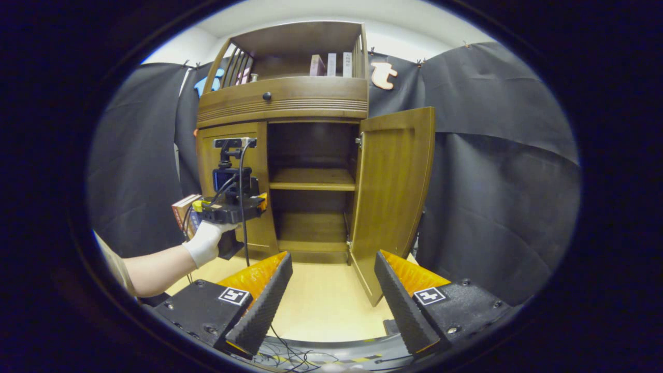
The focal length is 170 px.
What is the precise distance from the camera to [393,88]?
876 mm

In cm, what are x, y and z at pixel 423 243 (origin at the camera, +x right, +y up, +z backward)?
(66.3, -44.3, -101.7)

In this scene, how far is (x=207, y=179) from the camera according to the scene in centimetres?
44.8

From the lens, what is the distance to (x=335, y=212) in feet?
3.056

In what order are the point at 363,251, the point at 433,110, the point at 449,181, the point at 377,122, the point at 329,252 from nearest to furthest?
the point at 433,110 → the point at 377,122 → the point at 363,251 → the point at 329,252 → the point at 449,181

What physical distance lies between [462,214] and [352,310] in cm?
73.2

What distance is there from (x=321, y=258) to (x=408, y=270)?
604 mm

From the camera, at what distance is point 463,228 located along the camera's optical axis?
24.93 inches

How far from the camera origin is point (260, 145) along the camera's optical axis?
0.430 meters

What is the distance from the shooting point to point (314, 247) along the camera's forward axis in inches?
24.19

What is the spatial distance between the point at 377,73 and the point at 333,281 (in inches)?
53.12

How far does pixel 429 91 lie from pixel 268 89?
1.090 meters

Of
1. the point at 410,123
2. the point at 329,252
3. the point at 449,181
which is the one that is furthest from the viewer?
the point at 449,181

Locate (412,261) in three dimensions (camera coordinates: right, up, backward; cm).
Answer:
(35.1, -35.9, -61.1)

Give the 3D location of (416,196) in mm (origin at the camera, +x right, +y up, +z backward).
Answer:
(123, -10, -222)

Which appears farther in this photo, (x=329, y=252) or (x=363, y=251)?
(x=329, y=252)

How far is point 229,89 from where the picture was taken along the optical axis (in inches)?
13.51

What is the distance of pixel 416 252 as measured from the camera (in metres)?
1.120

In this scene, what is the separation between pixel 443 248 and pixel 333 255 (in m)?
0.668

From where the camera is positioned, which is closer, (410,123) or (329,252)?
(410,123)

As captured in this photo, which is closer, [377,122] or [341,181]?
[377,122]

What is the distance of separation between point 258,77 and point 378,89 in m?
0.754

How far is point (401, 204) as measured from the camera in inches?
10.39
